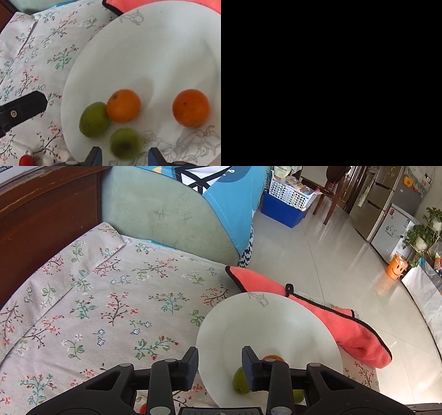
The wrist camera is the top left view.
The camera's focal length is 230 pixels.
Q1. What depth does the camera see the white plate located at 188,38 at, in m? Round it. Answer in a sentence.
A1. The white plate located at 188,38 sits 0.22 meters from the camera.

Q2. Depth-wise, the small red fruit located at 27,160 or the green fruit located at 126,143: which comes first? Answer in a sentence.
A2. Between the small red fruit located at 27,160 and the green fruit located at 126,143, the one more in the foreground is the green fruit.

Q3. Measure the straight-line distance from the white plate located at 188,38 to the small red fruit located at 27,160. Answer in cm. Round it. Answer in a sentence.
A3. The Euclidean distance from the white plate located at 188,38 to the small red fruit located at 27,160 measures 22 centimeters.

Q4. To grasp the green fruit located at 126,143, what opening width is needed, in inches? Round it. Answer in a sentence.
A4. A gripper closing on the green fruit located at 126,143 needs an opening of about 1 inch.

